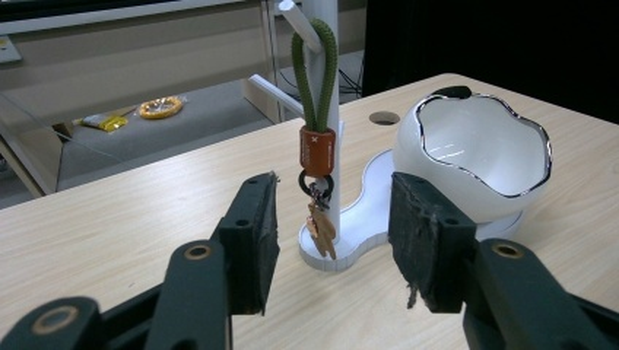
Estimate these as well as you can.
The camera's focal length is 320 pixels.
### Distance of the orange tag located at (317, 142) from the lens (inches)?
8.2 inches

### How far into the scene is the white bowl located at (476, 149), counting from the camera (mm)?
336 millimeters

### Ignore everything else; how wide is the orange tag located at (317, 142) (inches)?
0.9 inches

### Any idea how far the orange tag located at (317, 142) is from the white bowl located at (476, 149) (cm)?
21.5 centimeters

